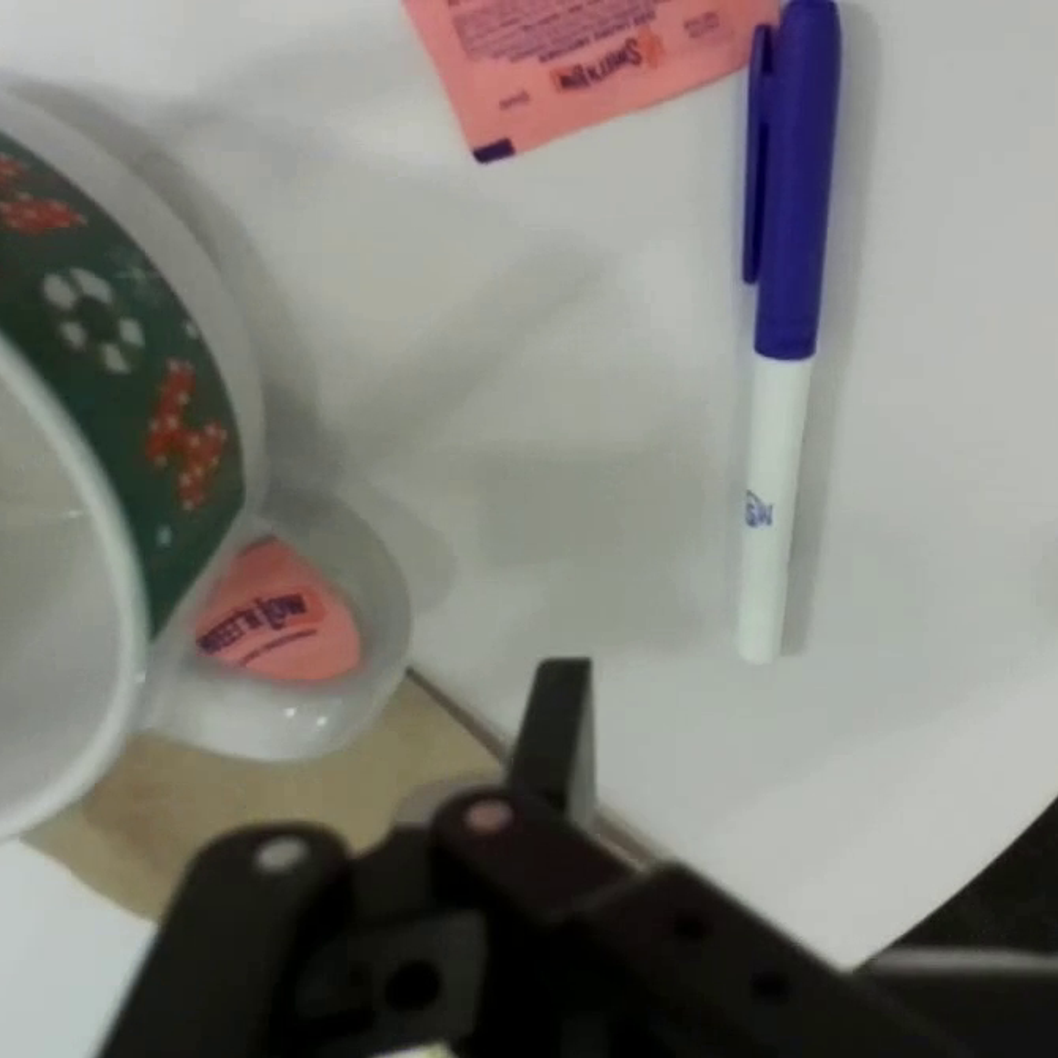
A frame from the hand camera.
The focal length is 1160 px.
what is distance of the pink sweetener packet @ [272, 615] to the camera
266 millimetres

